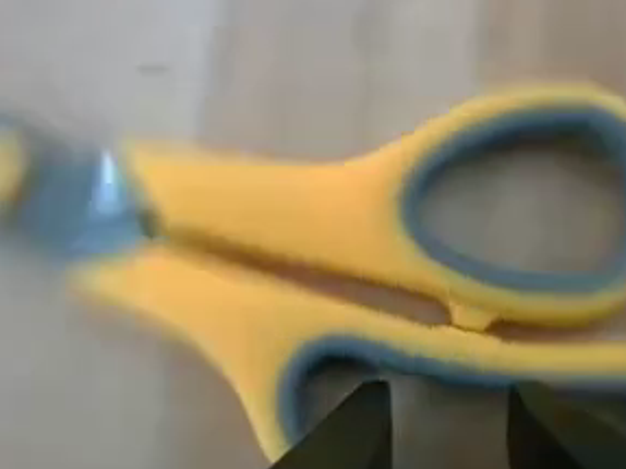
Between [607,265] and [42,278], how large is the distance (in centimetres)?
8.2

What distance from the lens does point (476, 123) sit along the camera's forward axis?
0.100 m

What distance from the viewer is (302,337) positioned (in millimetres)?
98

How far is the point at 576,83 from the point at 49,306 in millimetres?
85

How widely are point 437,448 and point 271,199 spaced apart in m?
0.043

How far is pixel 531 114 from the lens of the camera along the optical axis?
100mm

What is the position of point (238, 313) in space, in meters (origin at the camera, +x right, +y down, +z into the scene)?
(-0.010, 0.011, 0.099)

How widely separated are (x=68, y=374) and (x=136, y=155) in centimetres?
3.3

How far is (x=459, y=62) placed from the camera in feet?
0.351

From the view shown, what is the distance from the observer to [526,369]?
96mm

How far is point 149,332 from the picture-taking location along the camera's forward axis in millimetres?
104

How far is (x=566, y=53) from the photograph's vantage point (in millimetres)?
106

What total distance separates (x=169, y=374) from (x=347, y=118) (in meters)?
0.046

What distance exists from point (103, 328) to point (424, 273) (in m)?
0.047

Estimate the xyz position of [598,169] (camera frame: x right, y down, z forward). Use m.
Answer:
(0.043, -0.010, 0.103)

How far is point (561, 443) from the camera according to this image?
3.07 inches

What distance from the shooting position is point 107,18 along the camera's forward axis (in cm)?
10.9

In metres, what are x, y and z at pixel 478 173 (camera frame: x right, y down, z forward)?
(0.025, -0.009, 0.104)
